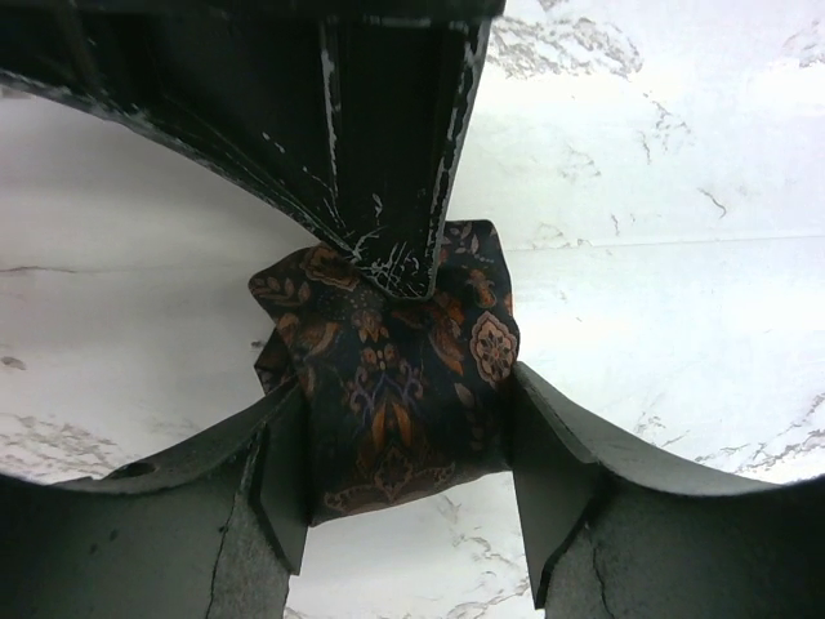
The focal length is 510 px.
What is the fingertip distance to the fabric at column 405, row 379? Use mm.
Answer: That's about 27 mm.
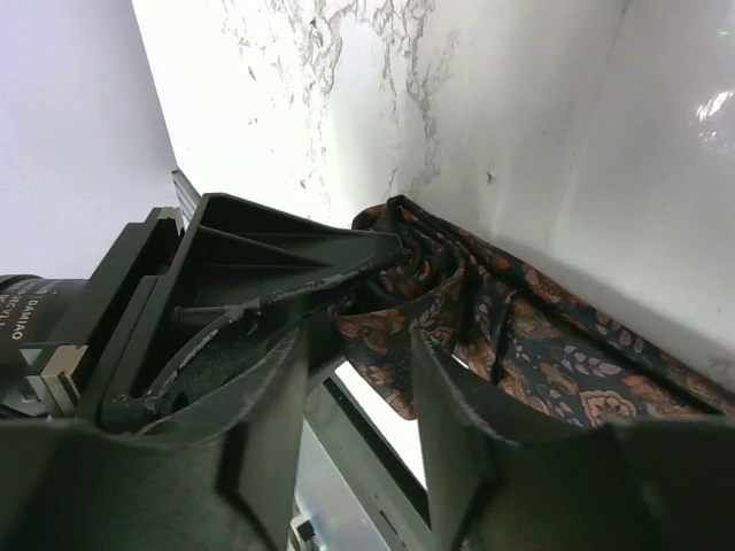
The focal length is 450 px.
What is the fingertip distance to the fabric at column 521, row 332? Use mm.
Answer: That's about 57 mm.
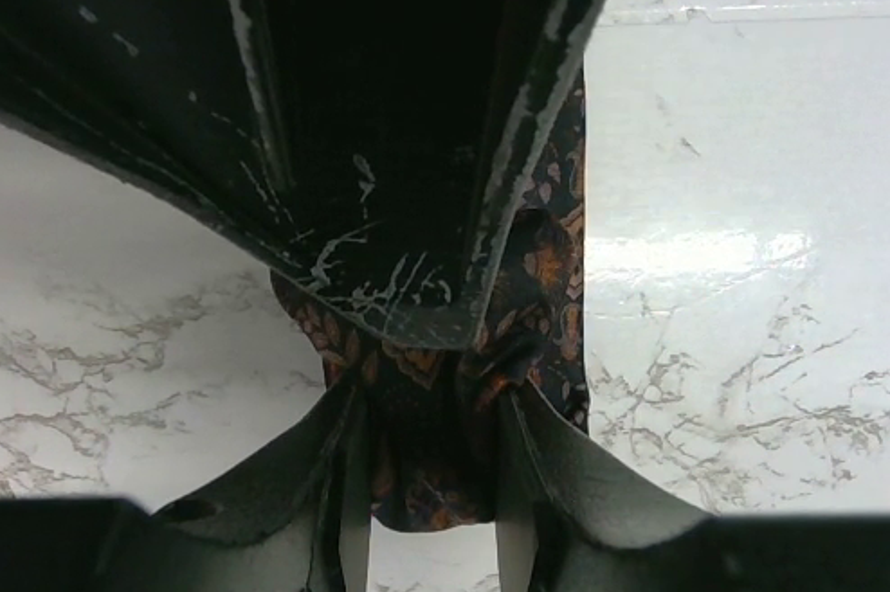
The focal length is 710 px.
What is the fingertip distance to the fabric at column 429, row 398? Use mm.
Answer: That's about 29 mm.
